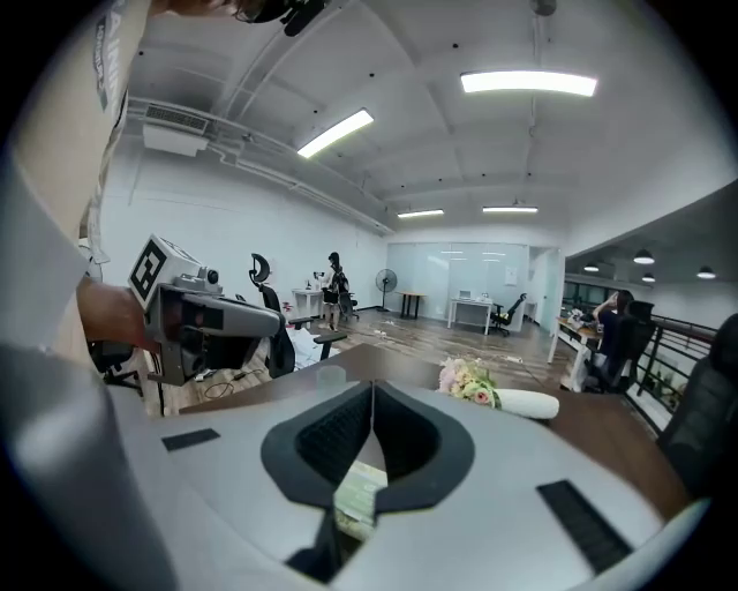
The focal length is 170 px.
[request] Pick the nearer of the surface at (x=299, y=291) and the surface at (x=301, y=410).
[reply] the surface at (x=301, y=410)
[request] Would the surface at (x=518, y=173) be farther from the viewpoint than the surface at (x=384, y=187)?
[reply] no
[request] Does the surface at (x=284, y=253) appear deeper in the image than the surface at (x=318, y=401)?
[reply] yes
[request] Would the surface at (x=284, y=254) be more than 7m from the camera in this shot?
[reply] no
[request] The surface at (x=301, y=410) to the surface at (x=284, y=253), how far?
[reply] about 3.83m
